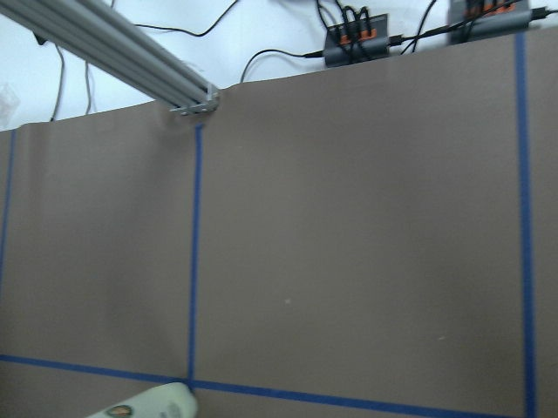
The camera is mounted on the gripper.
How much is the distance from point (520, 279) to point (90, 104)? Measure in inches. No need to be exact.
31 in

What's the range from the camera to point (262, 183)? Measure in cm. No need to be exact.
53 cm

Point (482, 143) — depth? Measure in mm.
438 mm

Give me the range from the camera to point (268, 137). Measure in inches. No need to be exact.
21 in

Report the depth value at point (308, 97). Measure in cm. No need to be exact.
52 cm

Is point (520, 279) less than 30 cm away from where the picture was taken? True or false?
false

